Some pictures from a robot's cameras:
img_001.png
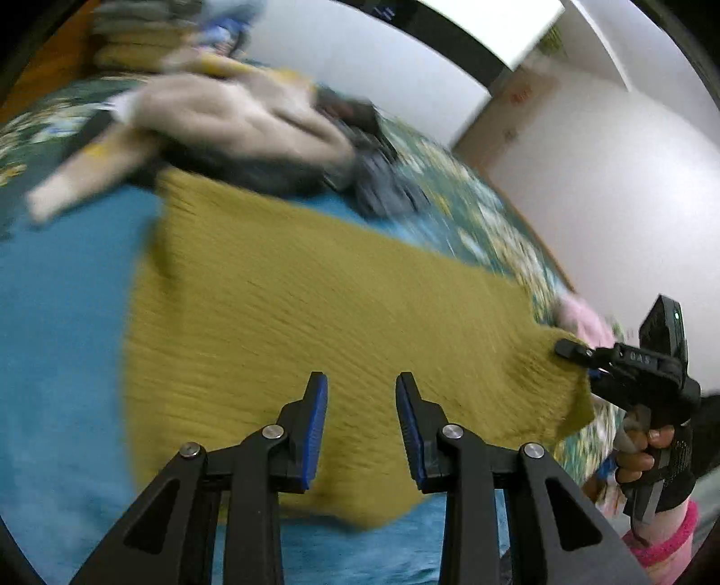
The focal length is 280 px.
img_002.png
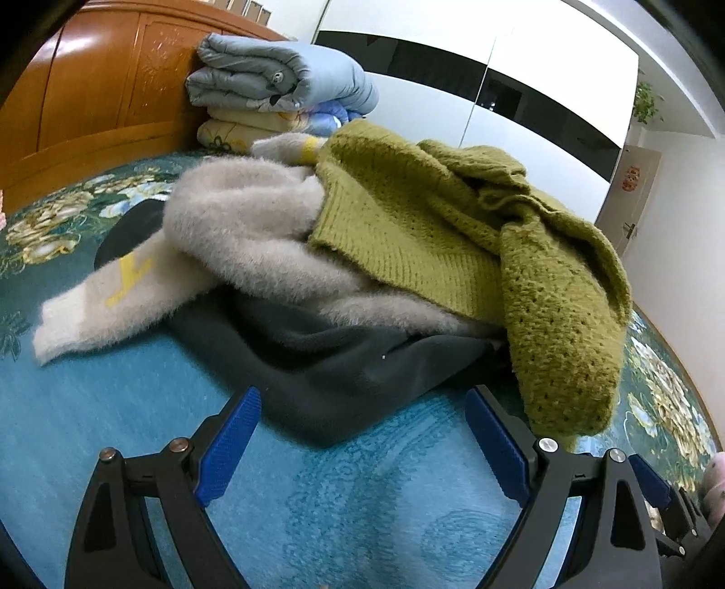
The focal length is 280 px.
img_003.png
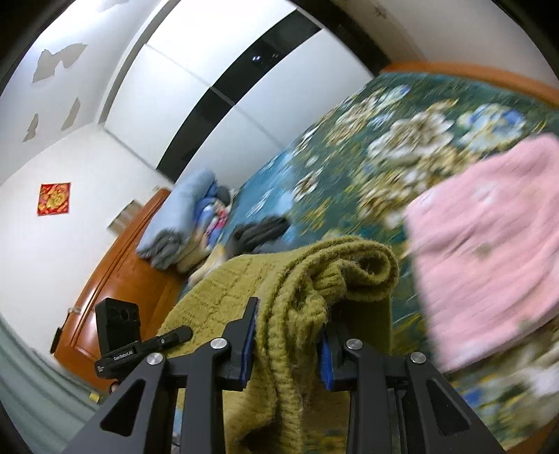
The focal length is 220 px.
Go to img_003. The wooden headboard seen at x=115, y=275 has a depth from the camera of 1104mm.
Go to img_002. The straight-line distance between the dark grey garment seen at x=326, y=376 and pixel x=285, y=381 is 24mm.
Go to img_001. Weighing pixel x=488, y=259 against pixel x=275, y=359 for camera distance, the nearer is pixel x=275, y=359.
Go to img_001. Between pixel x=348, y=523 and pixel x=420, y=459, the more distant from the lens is pixel x=348, y=523.
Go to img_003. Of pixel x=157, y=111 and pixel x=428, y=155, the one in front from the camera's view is pixel x=428, y=155.
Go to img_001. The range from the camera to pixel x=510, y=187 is 2473mm.
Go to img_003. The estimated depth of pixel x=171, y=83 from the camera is 1365mm.
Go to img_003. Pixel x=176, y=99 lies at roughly 1481mm from the camera.
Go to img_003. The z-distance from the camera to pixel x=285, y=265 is 97mm.
